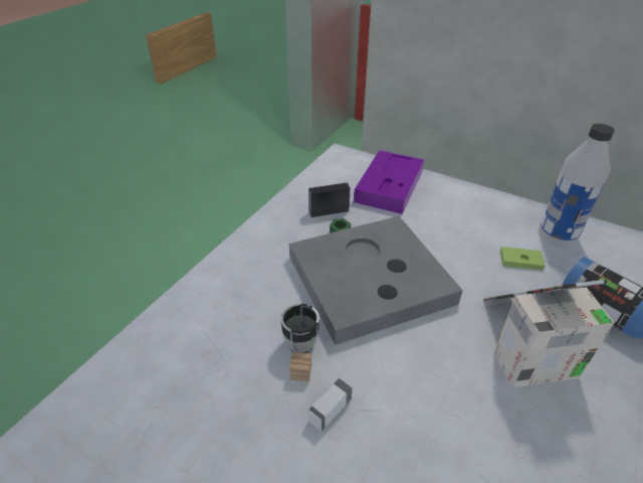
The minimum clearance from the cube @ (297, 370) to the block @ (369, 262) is 0.044 meters.
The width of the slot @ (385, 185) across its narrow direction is 0.016 meters.
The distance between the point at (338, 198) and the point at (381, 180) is 0.102 meters.
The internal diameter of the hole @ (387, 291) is 0.029 meters.
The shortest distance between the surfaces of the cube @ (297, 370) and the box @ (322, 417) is 0.034 meters.
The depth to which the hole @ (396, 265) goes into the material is 0.022 meters.
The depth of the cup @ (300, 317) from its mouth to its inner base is 0.046 meters.
